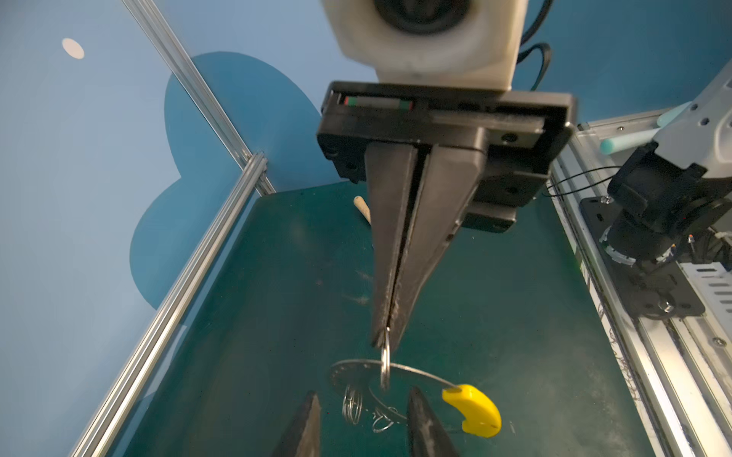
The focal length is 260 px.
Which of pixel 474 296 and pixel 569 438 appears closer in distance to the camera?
pixel 569 438

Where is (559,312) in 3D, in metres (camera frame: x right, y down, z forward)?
(0.275, 0.075, 0.354)

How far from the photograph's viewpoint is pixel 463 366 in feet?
1.150

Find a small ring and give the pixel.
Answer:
[386,364]

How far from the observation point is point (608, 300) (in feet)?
1.131

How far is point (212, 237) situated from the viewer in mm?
561

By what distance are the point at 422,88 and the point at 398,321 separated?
0.091 m

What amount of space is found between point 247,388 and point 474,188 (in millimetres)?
460

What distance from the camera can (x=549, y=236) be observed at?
419 millimetres

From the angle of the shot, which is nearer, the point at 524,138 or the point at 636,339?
the point at 524,138

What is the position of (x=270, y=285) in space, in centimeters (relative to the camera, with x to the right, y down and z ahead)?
(-18.8, 6.3, 53.8)

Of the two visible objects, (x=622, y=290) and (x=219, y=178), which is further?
(x=219, y=178)

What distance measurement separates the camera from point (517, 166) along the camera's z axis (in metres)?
0.107

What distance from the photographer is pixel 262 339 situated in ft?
1.536

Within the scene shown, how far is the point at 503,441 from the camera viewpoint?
0.295 m

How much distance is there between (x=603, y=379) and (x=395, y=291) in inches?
14.02

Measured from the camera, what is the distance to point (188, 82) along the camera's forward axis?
546mm

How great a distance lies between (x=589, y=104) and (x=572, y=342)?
1.486 ft
